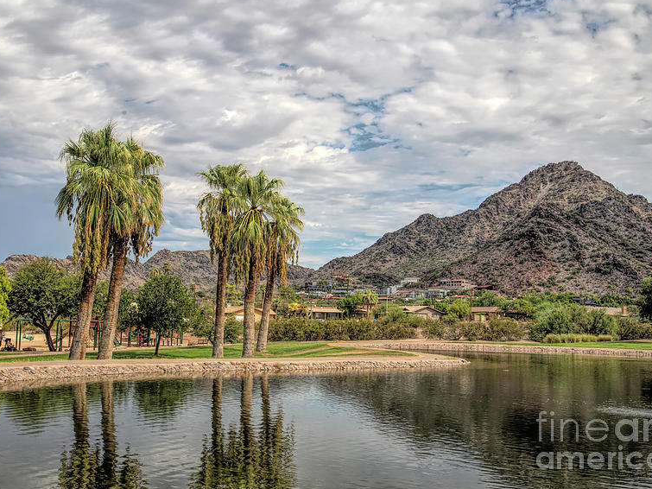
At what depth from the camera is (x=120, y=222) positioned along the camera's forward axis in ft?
114

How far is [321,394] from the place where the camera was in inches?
1131

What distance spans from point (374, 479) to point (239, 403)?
451 inches

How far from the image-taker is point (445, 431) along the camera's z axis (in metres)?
20.6

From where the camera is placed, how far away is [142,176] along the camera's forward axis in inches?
1485

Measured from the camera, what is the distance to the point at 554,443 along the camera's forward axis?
19199mm

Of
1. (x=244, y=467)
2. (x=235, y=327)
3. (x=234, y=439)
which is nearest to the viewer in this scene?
(x=244, y=467)

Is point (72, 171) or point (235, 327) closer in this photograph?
point (72, 171)

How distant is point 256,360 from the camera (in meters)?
37.9

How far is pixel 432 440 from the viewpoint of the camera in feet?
63.3

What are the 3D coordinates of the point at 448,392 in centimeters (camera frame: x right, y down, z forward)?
(682, 827, 3006)

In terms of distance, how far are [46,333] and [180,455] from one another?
3918 centimetres

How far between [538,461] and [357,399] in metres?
11.8

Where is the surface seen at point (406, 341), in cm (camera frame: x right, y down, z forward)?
(1190, 1447, 7987)

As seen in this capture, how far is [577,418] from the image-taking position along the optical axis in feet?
77.6

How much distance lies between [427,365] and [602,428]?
76.5ft

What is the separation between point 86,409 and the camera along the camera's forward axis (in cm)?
2190

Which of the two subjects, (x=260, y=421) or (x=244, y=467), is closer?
(x=244, y=467)

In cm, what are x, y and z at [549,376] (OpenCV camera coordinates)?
(1624, 958, 3943)

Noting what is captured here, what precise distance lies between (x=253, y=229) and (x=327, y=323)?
40.0 meters

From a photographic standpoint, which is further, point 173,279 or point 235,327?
point 235,327

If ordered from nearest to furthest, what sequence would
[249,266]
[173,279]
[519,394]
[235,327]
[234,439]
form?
1. [234,439]
2. [519,394]
3. [249,266]
4. [173,279]
5. [235,327]

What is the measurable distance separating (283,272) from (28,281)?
73.3ft
